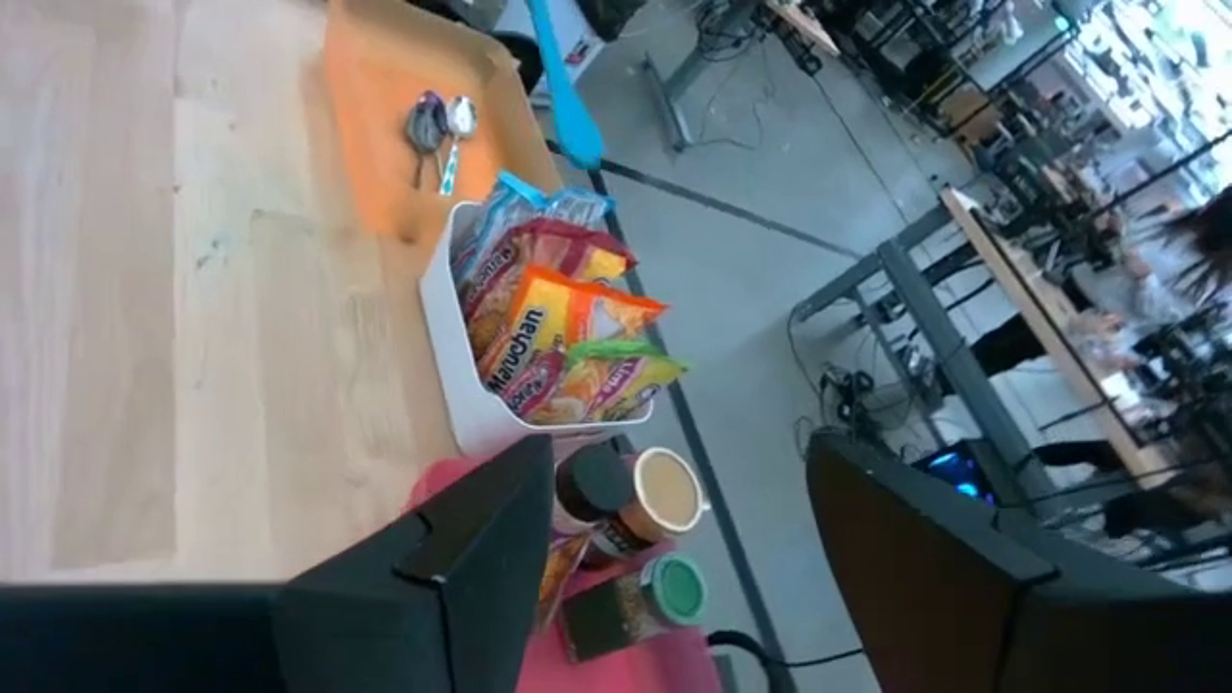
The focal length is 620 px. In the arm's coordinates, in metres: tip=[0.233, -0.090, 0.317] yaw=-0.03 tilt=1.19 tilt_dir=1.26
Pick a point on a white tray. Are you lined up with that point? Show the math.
White tray: pixel (459, 366)
Going straight down, the gripper lands: below the image
Offset right in the image ~ 0.036 m
Offset up in the image ~ 0.238 m
Image right, in the arm's axes = (cos(yaw), sin(yaw)) = (cos(-0.03), sin(-0.03)) = (1.000, -0.030)
Image up, in the arm's axes = (-sin(yaw), cos(yaw)) = (0.030, 1.000)
Move = offset right * image right + offset up * image up = 0.036 * (1.000, -0.030) + 0.238 * (0.030, 1.000) = (0.043, 0.237) m
Target = tip + move = (0.233, -0.090) + (0.043, 0.237) = (0.276, 0.147) m
Distance to move = sqrt(0.043**2 + 0.237**2) = 0.241 m
Lined up (within 0.02 m)? 0.241 >= 0.02, so no
